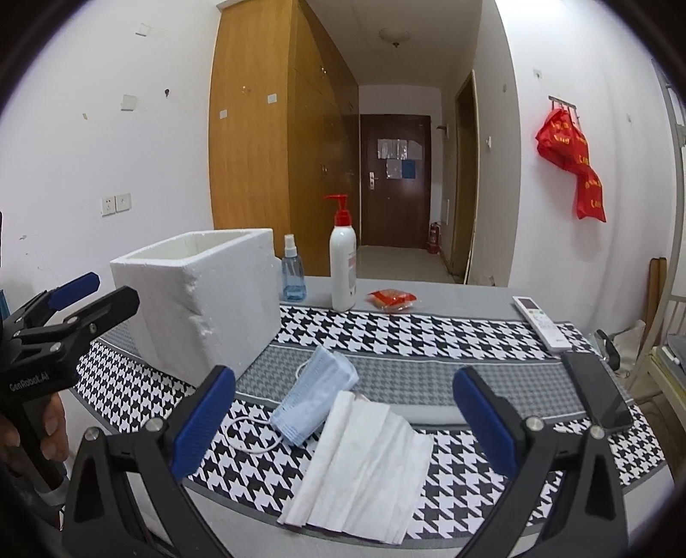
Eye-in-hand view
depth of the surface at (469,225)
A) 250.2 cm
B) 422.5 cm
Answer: A) 250.2 cm
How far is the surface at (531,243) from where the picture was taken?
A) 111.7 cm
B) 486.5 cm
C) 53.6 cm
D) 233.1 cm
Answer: A) 111.7 cm
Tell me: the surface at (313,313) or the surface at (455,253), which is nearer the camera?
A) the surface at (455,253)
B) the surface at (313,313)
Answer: B) the surface at (313,313)
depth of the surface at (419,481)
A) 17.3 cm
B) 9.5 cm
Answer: A) 17.3 cm
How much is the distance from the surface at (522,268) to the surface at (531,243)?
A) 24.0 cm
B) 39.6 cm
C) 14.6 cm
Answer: C) 14.6 cm
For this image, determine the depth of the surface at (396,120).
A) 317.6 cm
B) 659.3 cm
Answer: A) 317.6 cm
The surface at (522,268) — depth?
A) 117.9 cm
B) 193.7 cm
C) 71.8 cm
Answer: A) 117.9 cm
